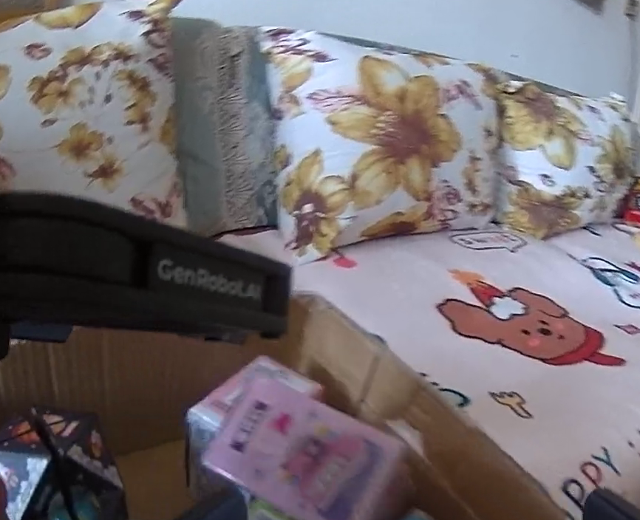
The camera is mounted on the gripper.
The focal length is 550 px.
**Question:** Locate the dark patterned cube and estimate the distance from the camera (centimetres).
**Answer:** (x=52, y=461), 19 centimetres

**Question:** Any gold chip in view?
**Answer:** No.

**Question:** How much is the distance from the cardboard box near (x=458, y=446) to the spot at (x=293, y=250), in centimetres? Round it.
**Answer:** About 60 centimetres.

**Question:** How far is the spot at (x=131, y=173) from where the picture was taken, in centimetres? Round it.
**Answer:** About 66 centimetres.

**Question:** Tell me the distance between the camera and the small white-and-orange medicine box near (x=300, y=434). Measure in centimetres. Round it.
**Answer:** Not visible.

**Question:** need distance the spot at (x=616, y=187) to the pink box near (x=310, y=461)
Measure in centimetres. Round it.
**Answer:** About 128 centimetres.

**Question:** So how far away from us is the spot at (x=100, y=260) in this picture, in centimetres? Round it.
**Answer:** About 9 centimetres.

